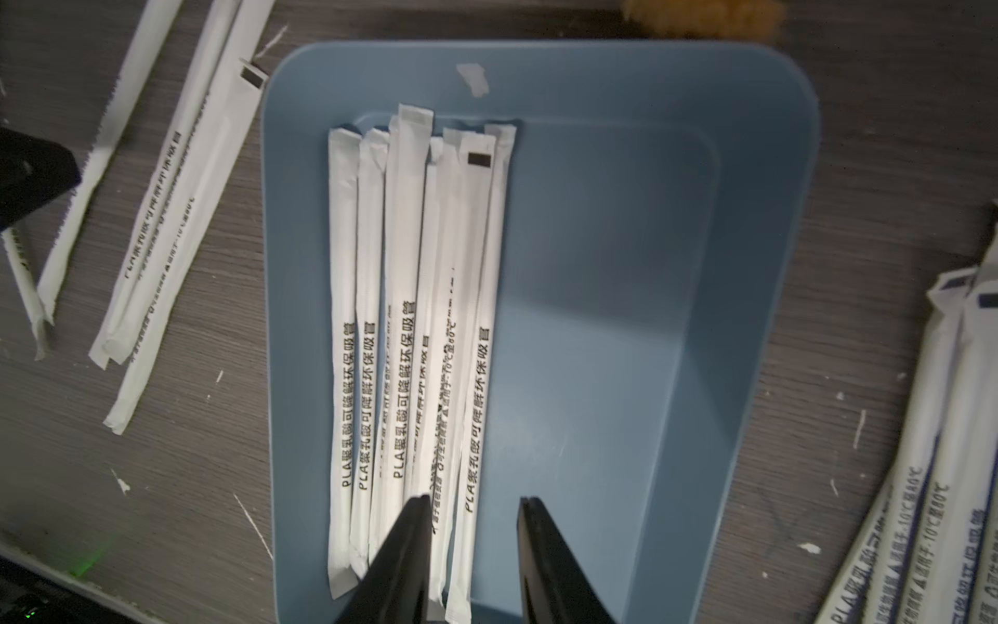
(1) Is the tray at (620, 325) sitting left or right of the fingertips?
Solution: Pretty sure it's right.
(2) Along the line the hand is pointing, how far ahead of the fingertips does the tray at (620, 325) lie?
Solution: About 7.2 cm.
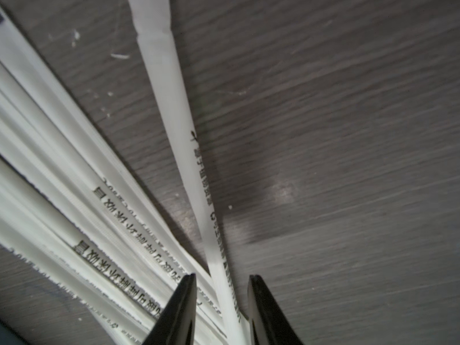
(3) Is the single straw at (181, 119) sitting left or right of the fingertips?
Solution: Pretty sure it's left.
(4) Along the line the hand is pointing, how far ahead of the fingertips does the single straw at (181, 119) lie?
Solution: About 2.2 cm.
